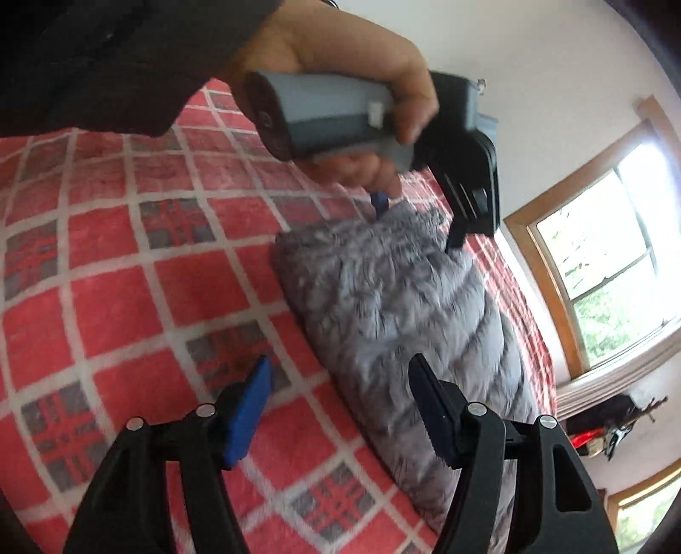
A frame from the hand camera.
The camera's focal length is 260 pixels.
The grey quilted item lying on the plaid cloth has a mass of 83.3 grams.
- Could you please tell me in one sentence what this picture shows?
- A hand holding a gripper device reaches toward a grey, quilted, puffy item lying on a red plaid cloth in a room with windows.
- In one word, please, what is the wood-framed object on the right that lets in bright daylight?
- Window
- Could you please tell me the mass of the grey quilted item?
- The grey quilted item has a mass of 83.3 grams.
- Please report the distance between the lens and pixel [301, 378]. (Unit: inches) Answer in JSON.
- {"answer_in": 5.1}
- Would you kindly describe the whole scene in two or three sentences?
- The tilted view shows a red plaid cloth with pale lines, on which a grey, puffy, quilted item is lying. A person's hand holds a grey and black gripper device over the item, and the black jaws of another gripper appear at the bottom. Behind them are a pale wall and wood-framed windows with bright daylight and greenery outside.
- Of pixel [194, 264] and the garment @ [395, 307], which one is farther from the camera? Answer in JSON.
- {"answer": "garment @ [395, 307]"}
